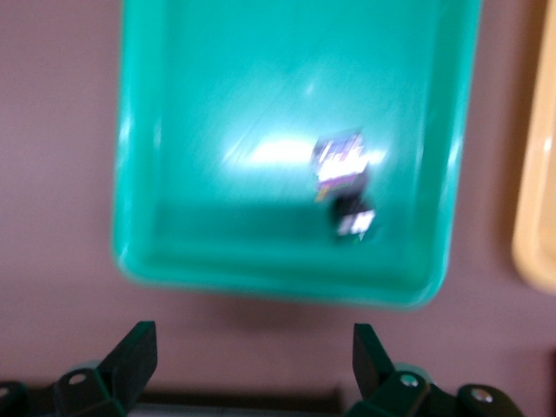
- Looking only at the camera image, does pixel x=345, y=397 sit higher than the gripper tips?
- No.
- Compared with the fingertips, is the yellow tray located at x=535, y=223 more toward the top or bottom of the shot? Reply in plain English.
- The yellow tray located at x=535, y=223 is nearer the top of the shot than the fingertips.
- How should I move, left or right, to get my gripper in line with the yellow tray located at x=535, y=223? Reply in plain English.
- Right, I think.
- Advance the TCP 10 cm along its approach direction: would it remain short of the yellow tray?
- No.
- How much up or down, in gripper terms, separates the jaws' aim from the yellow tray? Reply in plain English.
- A correction of 4.0 cm up.
